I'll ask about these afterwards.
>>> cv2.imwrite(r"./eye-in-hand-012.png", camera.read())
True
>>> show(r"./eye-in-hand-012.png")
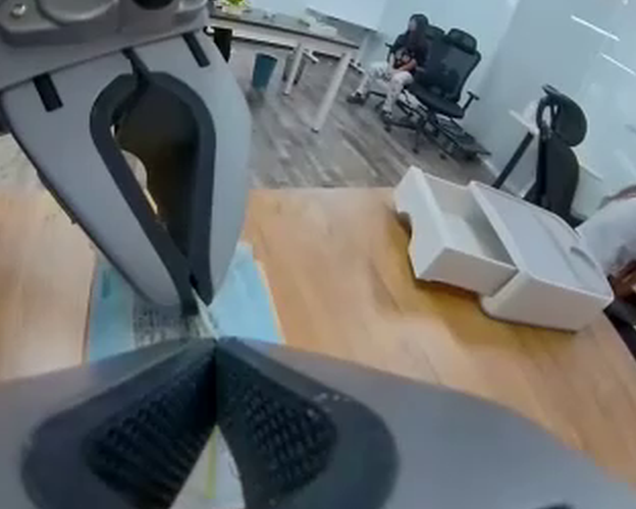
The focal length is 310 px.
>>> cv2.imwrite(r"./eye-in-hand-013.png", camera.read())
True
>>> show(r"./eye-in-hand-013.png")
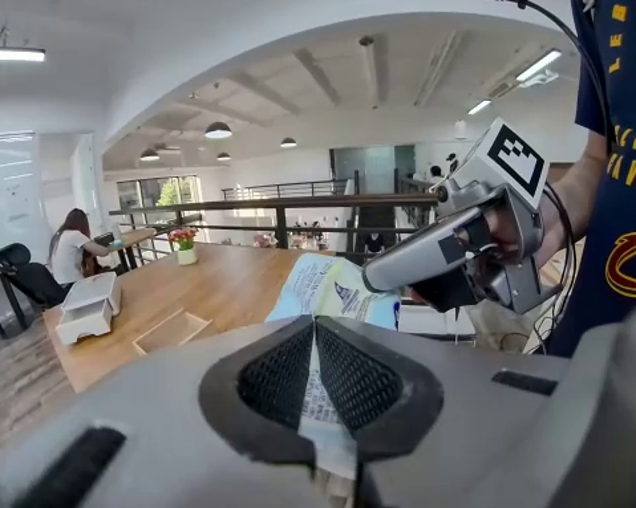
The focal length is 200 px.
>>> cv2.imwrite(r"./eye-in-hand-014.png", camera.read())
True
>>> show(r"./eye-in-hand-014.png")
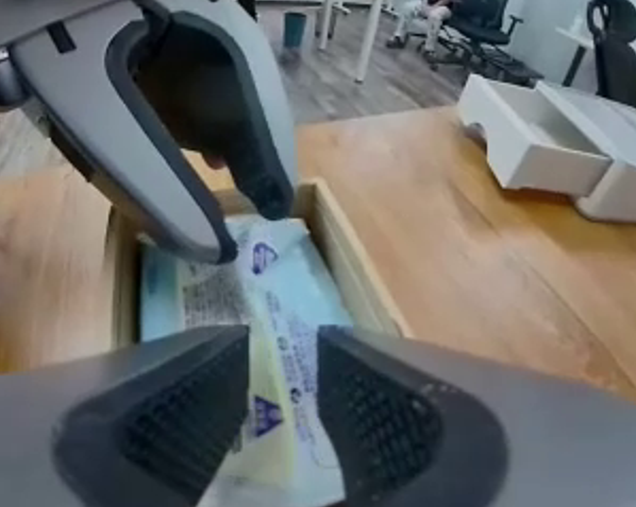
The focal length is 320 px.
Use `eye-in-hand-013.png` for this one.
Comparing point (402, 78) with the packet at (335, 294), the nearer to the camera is the packet at (335, 294).
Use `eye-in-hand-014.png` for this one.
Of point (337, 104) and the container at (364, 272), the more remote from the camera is point (337, 104).
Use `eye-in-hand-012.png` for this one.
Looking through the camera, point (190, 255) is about 11.8 cm away.
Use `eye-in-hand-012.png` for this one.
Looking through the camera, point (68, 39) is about 6.9 cm away.
